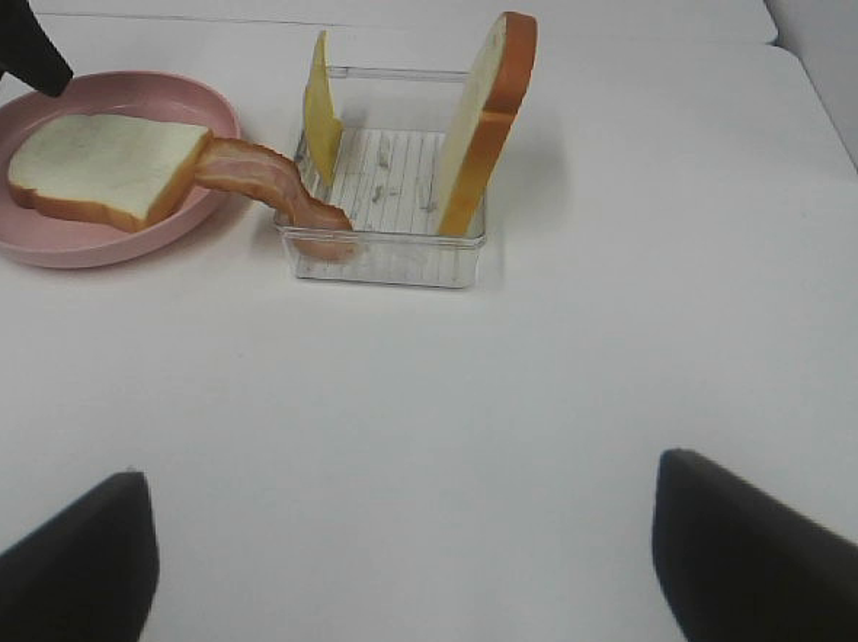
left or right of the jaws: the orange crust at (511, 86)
right
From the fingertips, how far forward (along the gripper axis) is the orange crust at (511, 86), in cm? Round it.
32
